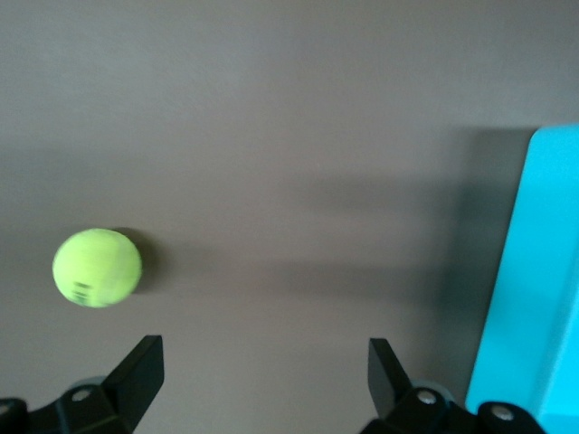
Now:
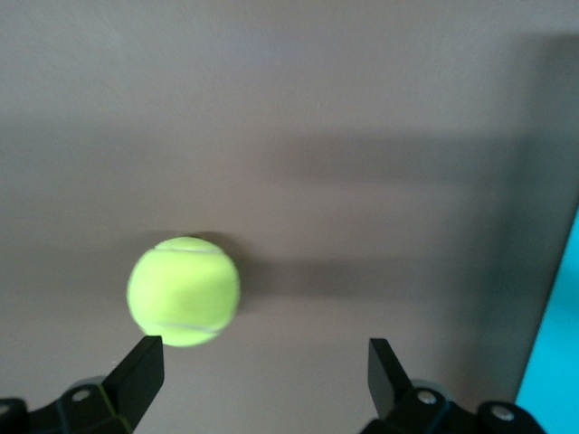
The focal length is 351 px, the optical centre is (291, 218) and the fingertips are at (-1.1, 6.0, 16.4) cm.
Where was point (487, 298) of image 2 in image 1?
[440, 304]
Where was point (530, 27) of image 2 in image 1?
[465, 122]
